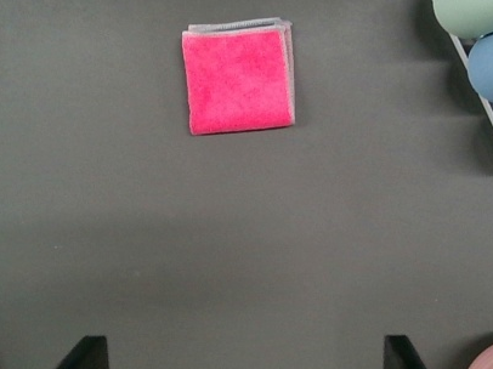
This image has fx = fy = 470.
The estimated depth of the pink cloth from the camera is 53 centimeters.
Width-wise, the pink cloth comes in at 12 centimeters.
